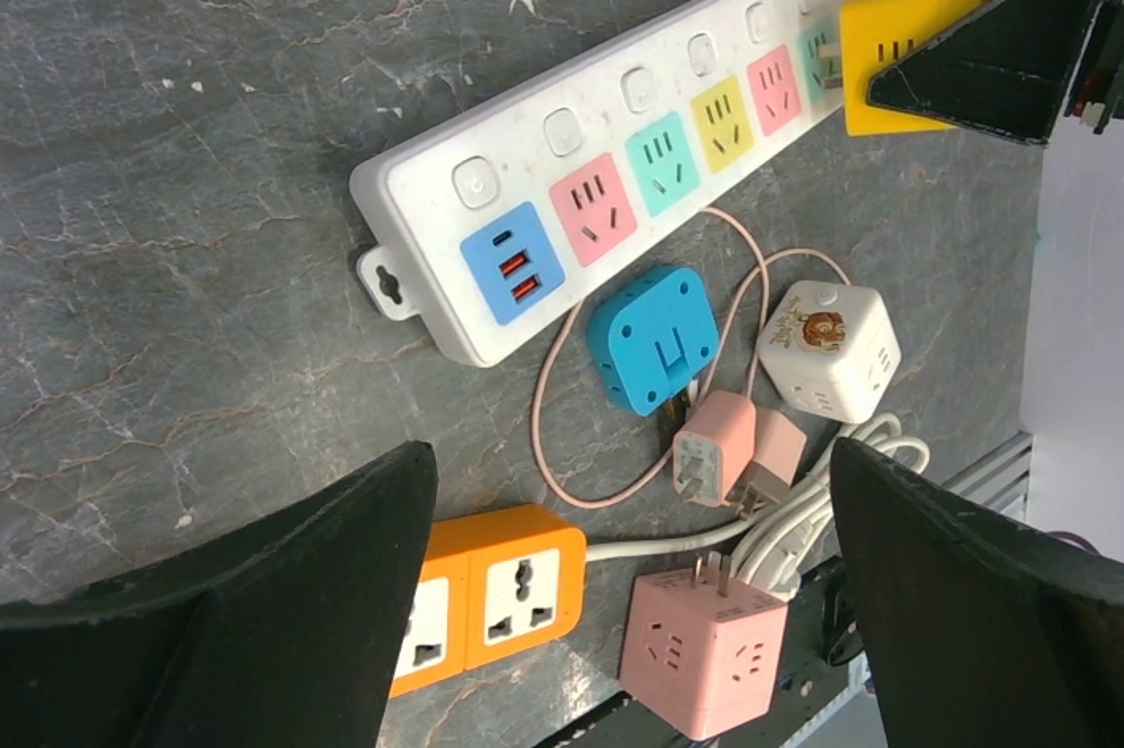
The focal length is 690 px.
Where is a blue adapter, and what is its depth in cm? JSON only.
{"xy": [653, 339], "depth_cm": 31.8}
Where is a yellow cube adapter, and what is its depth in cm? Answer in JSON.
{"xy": [891, 22], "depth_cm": 29.5}
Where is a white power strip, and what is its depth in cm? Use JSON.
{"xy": [536, 192], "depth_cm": 24.7}
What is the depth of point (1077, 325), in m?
0.702
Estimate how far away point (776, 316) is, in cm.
39.1
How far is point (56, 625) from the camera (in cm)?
5.3
